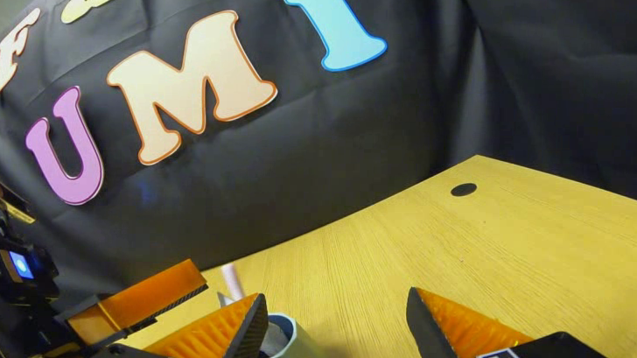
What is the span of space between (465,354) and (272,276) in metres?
0.45

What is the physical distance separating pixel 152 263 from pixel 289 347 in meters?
0.58

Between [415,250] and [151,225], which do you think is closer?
[415,250]

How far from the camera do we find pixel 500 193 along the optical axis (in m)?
0.42

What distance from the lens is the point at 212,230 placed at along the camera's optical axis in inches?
23.75

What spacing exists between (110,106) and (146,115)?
11.0 centimetres

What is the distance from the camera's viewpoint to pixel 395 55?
58.1 centimetres

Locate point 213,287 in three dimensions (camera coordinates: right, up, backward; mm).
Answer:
(-223, -259, -525)

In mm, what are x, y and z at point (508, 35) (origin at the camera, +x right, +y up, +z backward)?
(483, 421, -505)

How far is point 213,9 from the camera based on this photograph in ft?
1.61

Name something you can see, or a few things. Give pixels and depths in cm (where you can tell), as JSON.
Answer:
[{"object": "pink toothbrush", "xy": [233, 284]}, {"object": "cloth wall", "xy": [332, 143], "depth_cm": 60.2}, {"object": "small blue light", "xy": [21, 266]}]

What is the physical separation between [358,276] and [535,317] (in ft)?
0.84

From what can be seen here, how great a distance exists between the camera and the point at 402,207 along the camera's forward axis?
54.7cm

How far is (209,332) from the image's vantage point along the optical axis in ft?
0.33

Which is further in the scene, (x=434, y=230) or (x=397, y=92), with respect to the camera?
(x=397, y=92)

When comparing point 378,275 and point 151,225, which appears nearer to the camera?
point 378,275

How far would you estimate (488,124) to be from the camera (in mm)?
637

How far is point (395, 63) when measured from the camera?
23.02 inches
